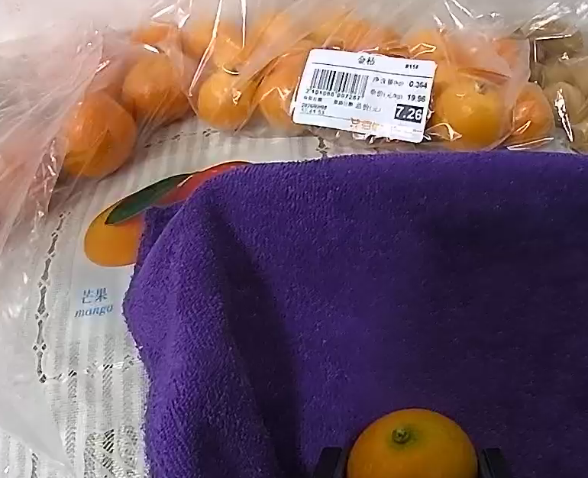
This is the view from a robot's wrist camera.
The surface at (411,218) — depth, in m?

Maybe 0.152m.

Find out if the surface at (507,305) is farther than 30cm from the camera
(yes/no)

no

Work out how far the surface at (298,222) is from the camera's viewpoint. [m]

0.151m, roughly.

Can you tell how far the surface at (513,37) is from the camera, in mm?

Approximately 206mm.

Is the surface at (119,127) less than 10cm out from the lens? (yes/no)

no

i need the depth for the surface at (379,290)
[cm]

About 15.2cm from the camera.

